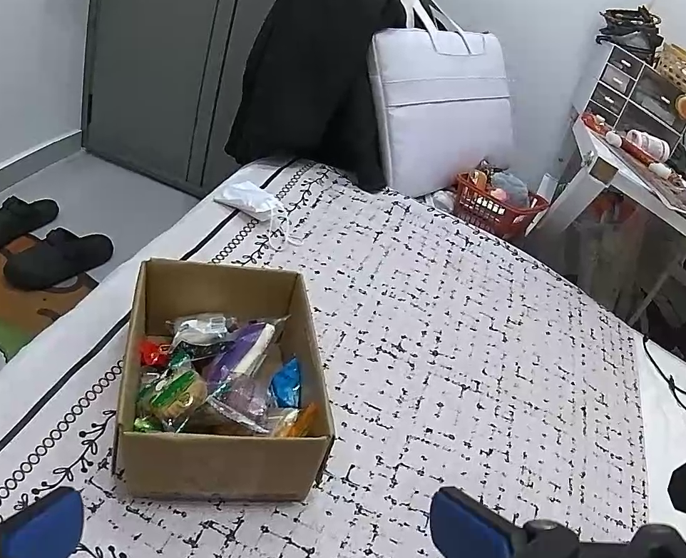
Question: Depth to the white face mask @ (258, 203), please. Report lengths in cm. Reply in plain English.
Answer: The z-distance from the camera to the white face mask @ (258, 203) is 68.4 centimetres.

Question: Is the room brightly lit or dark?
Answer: Brightly lit

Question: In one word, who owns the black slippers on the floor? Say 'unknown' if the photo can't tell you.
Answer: Unknown

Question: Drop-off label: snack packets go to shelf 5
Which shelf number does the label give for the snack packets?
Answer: Shelf 5

Question: How far does the red basket @ (498, 209) lie from the point of view of this shot? Report lengths in cm. Reply in plain English.
Answer: The red basket @ (498, 209) sits 85.8 centimetres from the camera.

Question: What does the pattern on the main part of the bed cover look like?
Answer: Broken dark lines on white

